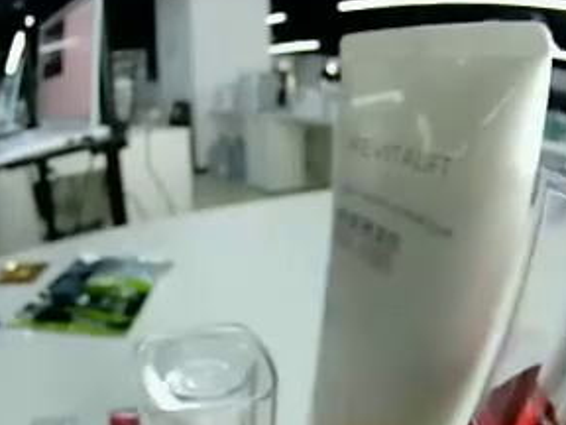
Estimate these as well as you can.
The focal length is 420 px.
estimated depth of point column 354, row 219 = 93 mm
estimated depth of point column 462, row 347 = 69 mm
estimated depth of point column 287, row 117 = 3556 mm
estimated depth of point column 87, row 296 = 348 mm
estimated depth of point column 197, row 115 = 4422 mm
estimated depth of point column 256, row 178 = 3987 mm
real distance point column 287, row 117 to point column 256, row 178 = 726 mm
point column 403, row 117 camera distance = 78 mm
